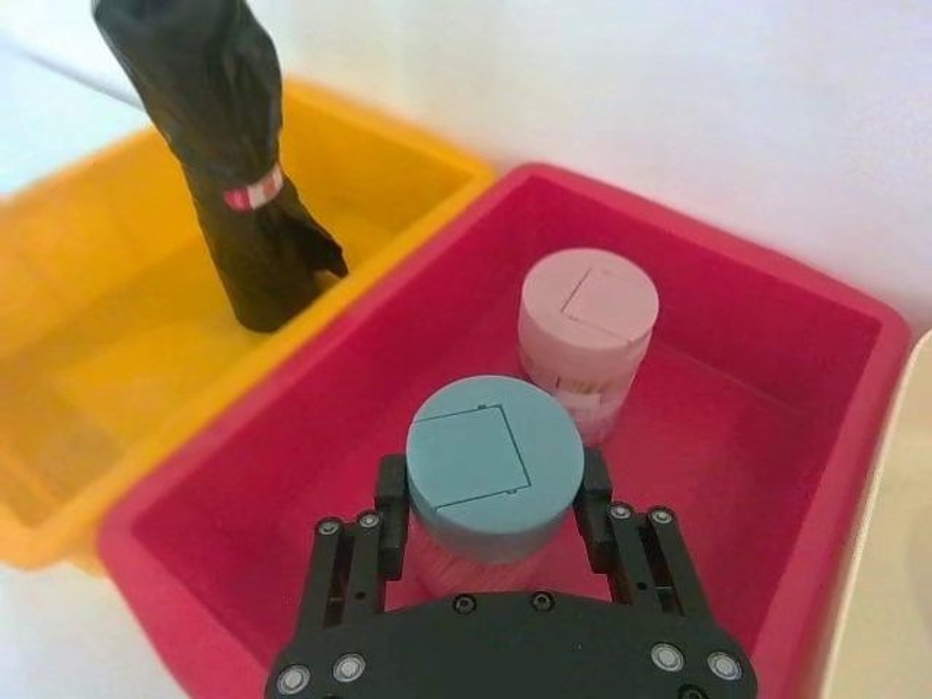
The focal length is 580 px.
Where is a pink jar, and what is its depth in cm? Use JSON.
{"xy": [586, 340], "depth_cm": 19.4}
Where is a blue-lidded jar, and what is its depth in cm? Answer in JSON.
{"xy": [476, 469], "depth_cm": 15.8}
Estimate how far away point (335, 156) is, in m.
0.331
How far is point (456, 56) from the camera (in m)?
0.278
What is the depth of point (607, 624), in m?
0.106
